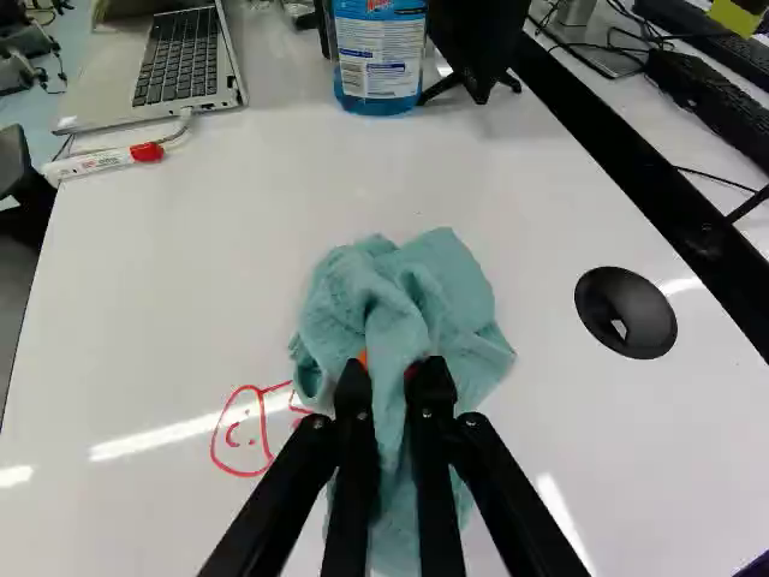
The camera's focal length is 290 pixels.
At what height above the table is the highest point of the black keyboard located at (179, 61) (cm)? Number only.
1.9
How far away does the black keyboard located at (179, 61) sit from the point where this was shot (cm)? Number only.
38.3
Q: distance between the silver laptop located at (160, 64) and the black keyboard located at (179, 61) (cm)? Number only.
2.5
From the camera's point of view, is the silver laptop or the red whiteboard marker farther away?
silver laptop
